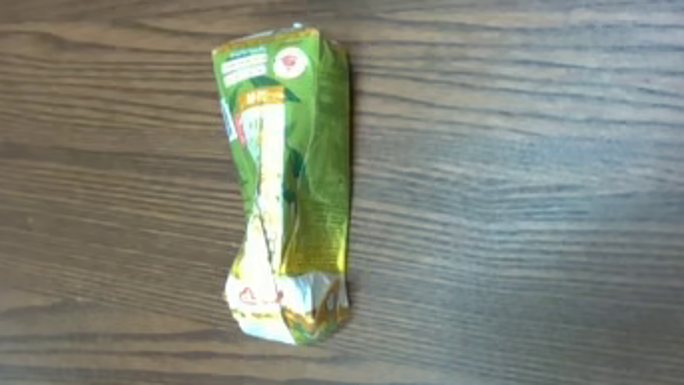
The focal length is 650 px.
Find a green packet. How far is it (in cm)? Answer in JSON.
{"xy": [282, 78], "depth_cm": 27.7}
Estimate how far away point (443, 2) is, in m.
0.29
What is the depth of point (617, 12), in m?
0.26
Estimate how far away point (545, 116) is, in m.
0.28
